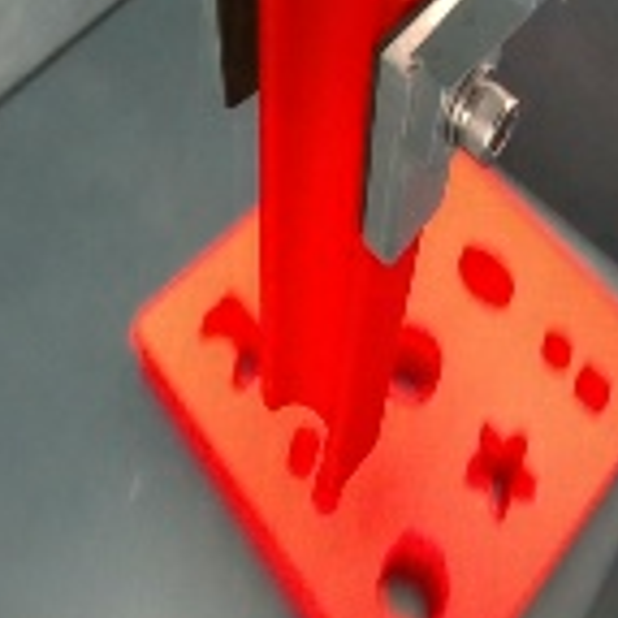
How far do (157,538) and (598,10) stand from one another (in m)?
0.366

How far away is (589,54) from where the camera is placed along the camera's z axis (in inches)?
17.29

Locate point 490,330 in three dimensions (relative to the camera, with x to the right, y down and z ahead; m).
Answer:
(0.107, 0.009, 0.402)

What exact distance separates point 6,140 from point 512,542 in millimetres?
419

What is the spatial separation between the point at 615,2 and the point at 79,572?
41.4cm

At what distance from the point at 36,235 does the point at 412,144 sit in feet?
1.364

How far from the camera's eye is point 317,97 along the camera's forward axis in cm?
15.9

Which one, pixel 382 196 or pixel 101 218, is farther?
pixel 101 218

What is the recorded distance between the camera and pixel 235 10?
0.484 ft

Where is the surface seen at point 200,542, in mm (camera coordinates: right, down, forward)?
(-63, 102, 397)

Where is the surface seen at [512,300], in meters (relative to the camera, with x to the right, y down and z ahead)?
(0.123, -0.004, 0.411)

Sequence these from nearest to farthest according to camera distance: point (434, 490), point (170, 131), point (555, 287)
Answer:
point (434, 490), point (555, 287), point (170, 131)

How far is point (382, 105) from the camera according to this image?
119 millimetres

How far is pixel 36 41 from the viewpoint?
21.01 inches

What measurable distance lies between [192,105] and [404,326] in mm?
235

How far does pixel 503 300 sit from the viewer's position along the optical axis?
43.0 cm

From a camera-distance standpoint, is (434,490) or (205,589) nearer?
(434,490)

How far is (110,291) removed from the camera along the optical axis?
0.461 m

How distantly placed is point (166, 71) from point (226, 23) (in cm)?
42.2

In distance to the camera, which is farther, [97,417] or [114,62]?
[114,62]

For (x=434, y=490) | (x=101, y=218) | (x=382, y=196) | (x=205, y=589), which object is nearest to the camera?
(x=382, y=196)

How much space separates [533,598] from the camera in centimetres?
39.1

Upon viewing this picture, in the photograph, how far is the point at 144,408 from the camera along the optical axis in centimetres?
42.8
